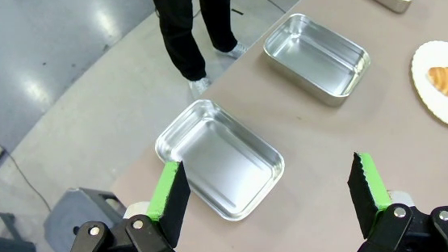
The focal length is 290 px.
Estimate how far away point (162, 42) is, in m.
1.788
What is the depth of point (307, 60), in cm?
57.6
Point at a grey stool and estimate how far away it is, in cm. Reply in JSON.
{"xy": [81, 206], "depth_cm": 85.4}
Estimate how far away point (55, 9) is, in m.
2.005
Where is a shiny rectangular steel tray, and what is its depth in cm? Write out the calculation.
Position in the image: (324, 63)
Opposite edges: (275, 30), (356, 84)
Size in the image = sqrt((356 - 275)**2 + (84 - 30)**2) = 97 px
Physical size ~ 18.7 cm
Depth = focal length * physical size / size in the image = 290 * 18.7 / 97 = 55.9 cm
